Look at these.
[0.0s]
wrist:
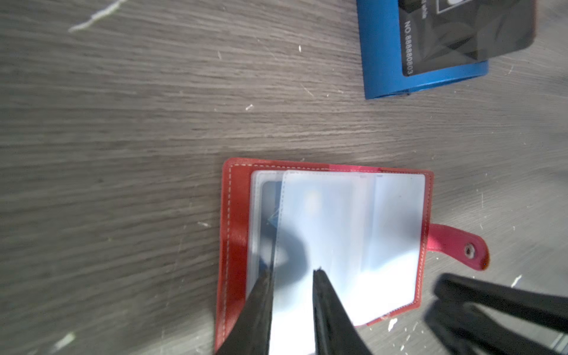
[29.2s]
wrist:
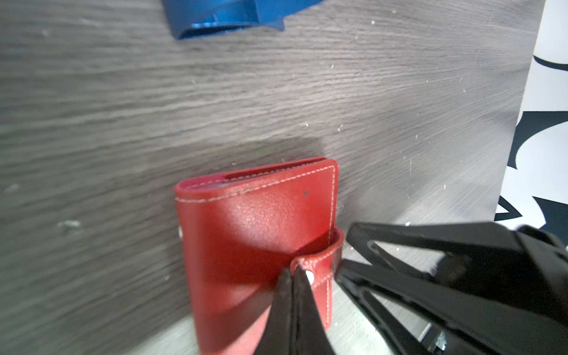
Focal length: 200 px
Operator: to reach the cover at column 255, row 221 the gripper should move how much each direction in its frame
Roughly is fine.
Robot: left by 1 centimeter, up by 4 centimeters, back by 0 centimeters
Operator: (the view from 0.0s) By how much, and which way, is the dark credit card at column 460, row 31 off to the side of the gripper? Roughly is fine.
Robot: right by 9 centimeters
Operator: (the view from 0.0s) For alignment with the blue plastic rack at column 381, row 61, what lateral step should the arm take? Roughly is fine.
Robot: right by 6 centimeters
